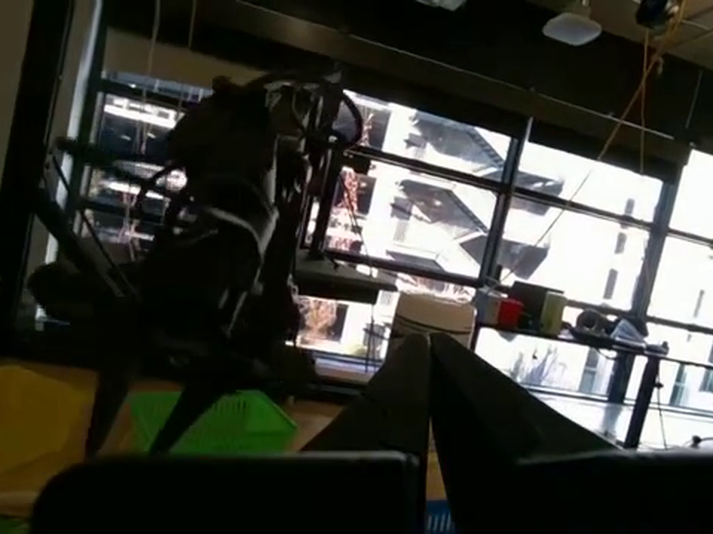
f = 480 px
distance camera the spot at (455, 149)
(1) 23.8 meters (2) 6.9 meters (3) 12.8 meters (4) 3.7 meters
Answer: 4
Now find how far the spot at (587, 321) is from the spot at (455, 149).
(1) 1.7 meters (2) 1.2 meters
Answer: 1
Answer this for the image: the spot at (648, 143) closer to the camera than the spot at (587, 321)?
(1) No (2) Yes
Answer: 1
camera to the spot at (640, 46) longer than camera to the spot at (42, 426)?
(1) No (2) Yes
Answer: 2
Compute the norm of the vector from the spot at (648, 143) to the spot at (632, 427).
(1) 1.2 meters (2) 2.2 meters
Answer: 2
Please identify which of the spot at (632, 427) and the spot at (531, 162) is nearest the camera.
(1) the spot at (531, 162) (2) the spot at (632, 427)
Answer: 2
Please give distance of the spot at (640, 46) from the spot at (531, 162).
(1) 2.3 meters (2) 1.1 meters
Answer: 2
